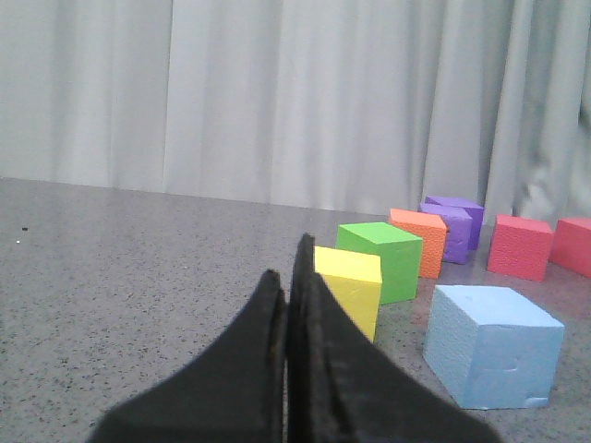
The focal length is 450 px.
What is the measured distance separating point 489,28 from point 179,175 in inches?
22.02

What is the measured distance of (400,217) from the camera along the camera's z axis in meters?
0.523

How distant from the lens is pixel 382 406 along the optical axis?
63 millimetres

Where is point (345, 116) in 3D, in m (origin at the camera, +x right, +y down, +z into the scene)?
(0.082, -0.140, 0.754)

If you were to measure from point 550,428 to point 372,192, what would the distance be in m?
0.523

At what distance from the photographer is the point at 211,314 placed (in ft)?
1.244

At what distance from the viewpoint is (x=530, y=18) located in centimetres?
70.5

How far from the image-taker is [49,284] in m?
0.403

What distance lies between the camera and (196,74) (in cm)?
74.4

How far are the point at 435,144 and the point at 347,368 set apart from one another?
72.0 cm

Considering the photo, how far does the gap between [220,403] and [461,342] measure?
10.68 inches

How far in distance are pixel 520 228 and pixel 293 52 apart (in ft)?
1.426

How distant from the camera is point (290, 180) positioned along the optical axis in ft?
2.556

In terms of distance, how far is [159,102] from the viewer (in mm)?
753

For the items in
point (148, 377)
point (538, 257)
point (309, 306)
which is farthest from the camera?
point (538, 257)

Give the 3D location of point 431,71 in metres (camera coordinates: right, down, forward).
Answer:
(0.222, -0.212, 0.747)

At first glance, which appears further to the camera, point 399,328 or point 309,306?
point 399,328

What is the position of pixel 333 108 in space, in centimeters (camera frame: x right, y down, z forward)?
(6.2, -15.4, 75.2)

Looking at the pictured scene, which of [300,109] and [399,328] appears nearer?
[399,328]

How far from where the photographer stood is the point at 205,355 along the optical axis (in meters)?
0.076

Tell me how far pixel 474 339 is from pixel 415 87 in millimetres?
551

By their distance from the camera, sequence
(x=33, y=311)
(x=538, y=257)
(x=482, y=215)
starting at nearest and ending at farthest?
(x=33, y=311), (x=538, y=257), (x=482, y=215)

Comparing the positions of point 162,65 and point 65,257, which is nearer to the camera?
point 65,257
